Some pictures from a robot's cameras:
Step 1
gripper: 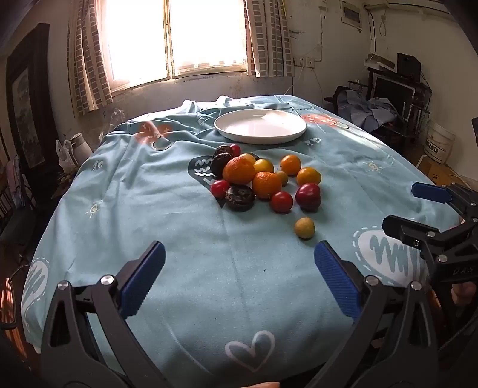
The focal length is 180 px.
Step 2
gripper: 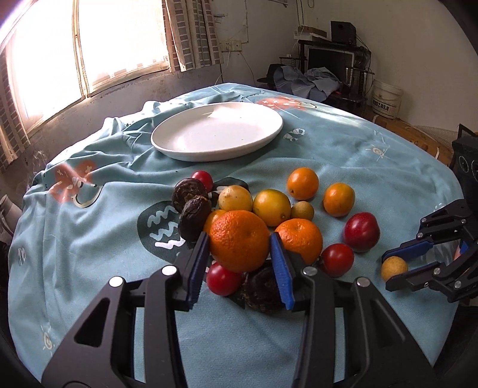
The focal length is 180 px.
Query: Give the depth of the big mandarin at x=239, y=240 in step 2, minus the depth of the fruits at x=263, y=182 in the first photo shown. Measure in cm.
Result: -15.3
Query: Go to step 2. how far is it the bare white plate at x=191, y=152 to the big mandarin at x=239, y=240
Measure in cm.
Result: 17.1
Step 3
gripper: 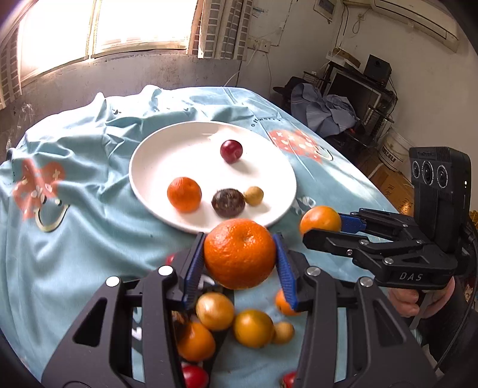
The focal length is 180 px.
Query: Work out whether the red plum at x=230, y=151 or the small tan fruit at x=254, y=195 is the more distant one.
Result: red plum
